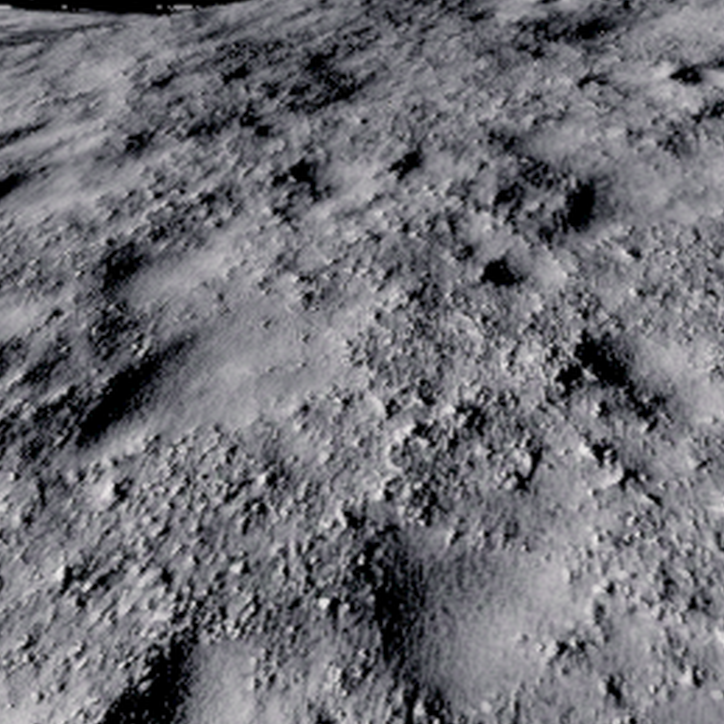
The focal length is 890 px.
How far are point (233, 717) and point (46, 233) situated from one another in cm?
536

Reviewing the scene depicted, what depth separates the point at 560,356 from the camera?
19.6 ft

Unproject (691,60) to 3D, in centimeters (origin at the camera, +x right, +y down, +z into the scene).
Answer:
(426, -389, 1070)

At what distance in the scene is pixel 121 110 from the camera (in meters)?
10.9

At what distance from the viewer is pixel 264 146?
9493mm

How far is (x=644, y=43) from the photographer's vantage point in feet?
37.5

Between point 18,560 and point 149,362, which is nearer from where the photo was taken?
point 18,560

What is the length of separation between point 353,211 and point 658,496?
4111 millimetres

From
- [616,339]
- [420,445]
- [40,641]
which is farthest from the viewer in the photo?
[616,339]

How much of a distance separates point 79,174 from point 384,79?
3.98 meters

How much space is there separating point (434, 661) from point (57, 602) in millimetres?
1866

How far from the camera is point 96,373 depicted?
20.9 ft

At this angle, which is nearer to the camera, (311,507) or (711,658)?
(711,658)

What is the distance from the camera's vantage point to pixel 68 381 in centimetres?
633

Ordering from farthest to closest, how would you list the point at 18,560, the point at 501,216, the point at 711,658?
the point at 501,216 → the point at 18,560 → the point at 711,658

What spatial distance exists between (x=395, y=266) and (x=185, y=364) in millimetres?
1821

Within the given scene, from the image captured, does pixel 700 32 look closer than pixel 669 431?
No

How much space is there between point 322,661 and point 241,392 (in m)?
2.10

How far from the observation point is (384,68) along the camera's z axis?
37.5ft

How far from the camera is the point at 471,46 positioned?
11976mm

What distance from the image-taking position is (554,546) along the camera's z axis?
185 inches

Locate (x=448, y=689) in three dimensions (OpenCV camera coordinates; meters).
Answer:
(0.39, 1.34, 4.15)

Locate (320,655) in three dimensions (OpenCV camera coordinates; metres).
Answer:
(-0.16, 1.25, 4.36)
